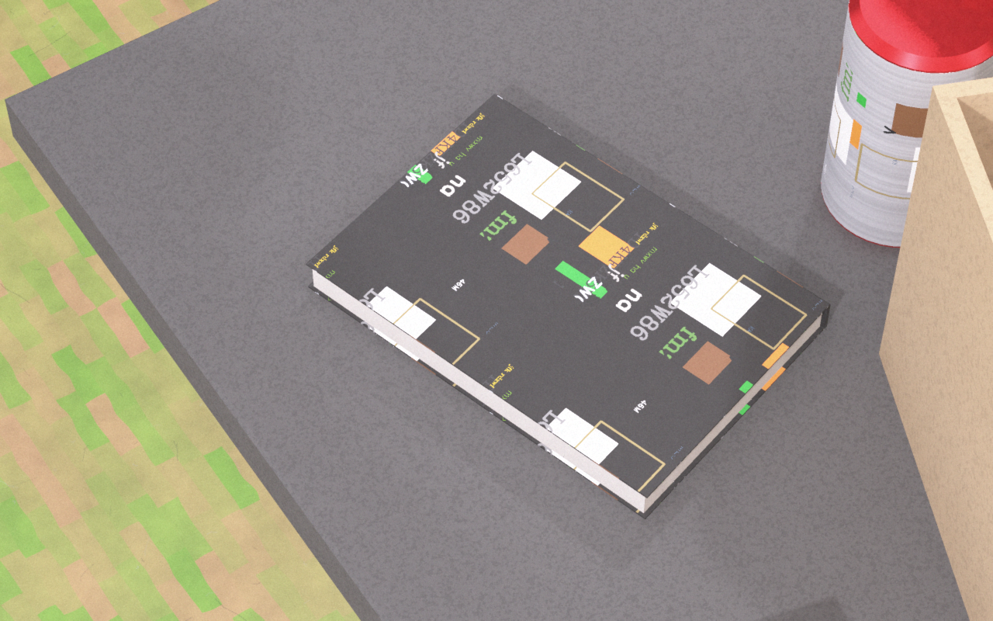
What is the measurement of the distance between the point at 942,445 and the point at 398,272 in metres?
0.24

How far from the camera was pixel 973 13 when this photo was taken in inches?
41.66

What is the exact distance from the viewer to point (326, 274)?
1.11 meters

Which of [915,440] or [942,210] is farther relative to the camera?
[915,440]

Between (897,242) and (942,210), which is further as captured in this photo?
(897,242)

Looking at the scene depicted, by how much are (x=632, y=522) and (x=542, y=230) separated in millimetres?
142

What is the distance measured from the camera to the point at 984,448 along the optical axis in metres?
0.97

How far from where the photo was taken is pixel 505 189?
1.14m

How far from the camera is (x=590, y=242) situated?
1.12 metres

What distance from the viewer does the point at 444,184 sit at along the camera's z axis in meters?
1.14

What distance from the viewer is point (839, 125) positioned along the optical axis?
110.5 cm

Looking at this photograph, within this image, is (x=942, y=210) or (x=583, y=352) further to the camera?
(x=583, y=352)

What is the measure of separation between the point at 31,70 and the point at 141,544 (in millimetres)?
529

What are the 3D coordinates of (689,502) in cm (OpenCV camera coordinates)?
(7.8, 7.8, 106.3)

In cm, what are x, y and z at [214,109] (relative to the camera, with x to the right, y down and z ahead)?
(-12.8, -9.1, 118.9)

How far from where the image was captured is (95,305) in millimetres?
2246

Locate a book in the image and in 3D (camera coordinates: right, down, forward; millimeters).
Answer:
[569,302], at (31, -3, 1103)

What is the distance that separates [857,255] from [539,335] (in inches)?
5.93
